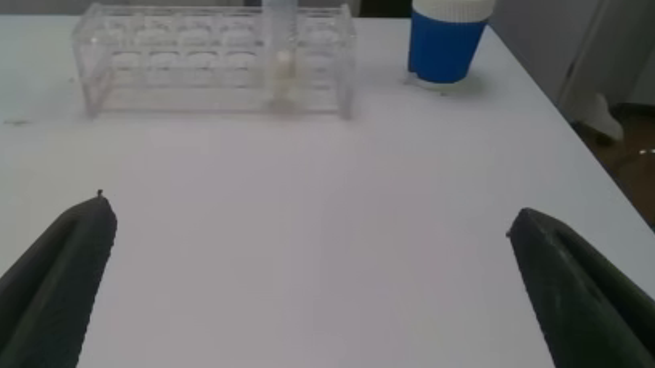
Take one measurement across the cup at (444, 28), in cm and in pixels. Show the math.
True size: about 6.3 cm
Endpoints: (412, 26), (482, 31)
Size in the image = sqrt((482 - 412)^2 + (31 - 26)^2) = 70 px
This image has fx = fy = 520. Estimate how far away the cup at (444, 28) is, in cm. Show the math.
Depth = focal length * true size / size in the image = 520 * 6.3 / 70 = 46.8 cm
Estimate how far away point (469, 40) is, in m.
0.48
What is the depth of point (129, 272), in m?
0.33
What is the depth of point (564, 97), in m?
1.56
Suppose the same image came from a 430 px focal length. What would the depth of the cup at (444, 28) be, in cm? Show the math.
Depth = focal length * true size / size in the image = 430 * 6.3 / 70 = 38.7 cm
